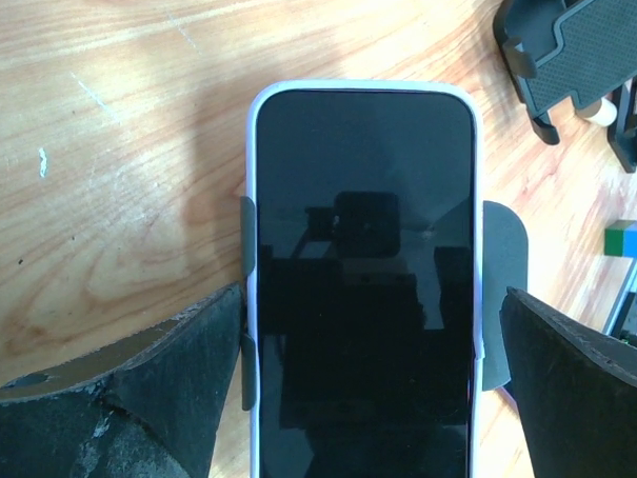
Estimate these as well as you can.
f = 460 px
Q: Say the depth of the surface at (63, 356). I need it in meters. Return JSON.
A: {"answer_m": 0.136}
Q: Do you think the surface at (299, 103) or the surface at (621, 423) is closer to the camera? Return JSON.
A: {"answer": "surface at (621, 423)"}
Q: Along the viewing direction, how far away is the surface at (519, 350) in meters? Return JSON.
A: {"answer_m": 0.124}
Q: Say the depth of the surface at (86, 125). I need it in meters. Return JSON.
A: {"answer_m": 0.135}
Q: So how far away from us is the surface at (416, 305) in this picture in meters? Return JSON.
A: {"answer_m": 0.144}
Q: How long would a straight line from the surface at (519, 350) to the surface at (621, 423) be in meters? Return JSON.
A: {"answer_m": 0.052}
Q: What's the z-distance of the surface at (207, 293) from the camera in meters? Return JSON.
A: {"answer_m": 0.164}
